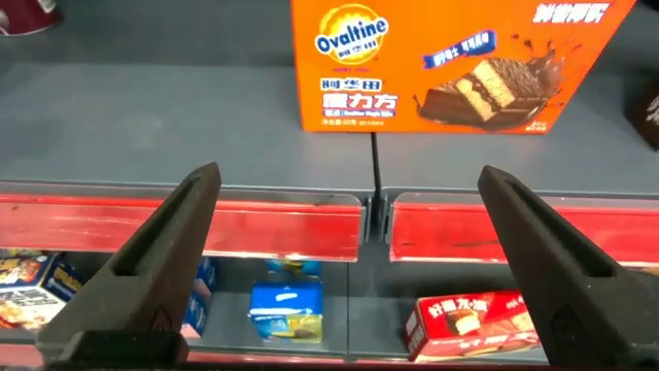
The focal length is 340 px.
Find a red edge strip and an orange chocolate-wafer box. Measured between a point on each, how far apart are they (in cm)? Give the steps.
Red edge strip: at (448, 229), depth ≈ 21.2 cm
Orange chocolate-wafer box: at (452, 62), depth ≈ 20.4 cm
Gap in the image plane ≈ 10.2 cm
Depth gap = 21.2 − 20.4 = 0.8 cm
Straight-line distance = √(gap in the image plane² + depth gap²) = √(10.2² + 0.8²) = 10.2 cm
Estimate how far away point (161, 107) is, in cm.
26.9
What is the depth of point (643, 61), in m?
0.300
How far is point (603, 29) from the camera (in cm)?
18.4
